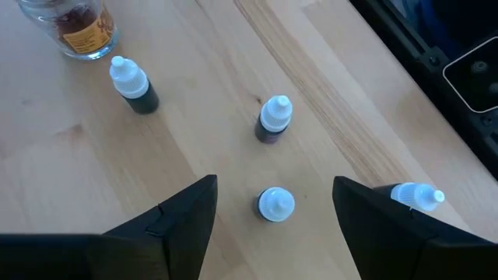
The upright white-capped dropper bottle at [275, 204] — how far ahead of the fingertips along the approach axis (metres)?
Approximately 0.008 m.
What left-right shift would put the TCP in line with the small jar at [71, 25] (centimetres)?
11.6 cm to the left.
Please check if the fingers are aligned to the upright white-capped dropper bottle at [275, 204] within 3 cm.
Yes.
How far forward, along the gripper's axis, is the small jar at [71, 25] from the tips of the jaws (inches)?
Approximately 2.5 in.
